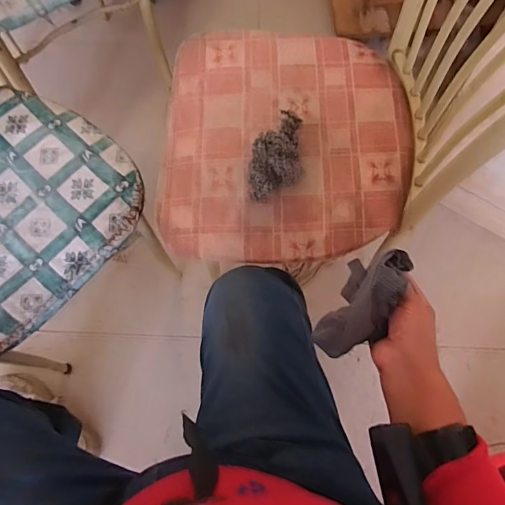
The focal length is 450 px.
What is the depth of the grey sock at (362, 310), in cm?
47.7
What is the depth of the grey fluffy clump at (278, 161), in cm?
60.9
